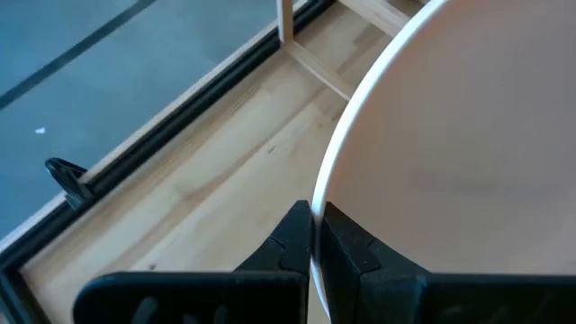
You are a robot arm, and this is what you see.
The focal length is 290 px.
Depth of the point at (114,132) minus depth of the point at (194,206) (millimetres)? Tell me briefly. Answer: Something like 1002 mm.
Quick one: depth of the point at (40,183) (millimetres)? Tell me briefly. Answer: Roughly 1295 mm from the viewpoint.
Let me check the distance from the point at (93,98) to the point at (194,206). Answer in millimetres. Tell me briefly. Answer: Best guess: 1413 mm.
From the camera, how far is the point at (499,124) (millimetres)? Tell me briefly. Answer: Approximately 122 mm.
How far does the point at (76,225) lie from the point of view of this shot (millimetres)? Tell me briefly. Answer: Around 357 mm.
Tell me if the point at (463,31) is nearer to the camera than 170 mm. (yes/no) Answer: Yes
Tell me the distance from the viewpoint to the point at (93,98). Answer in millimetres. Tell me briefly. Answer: 1422 mm or so.
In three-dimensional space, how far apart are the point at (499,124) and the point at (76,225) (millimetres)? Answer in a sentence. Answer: I get 434 mm.
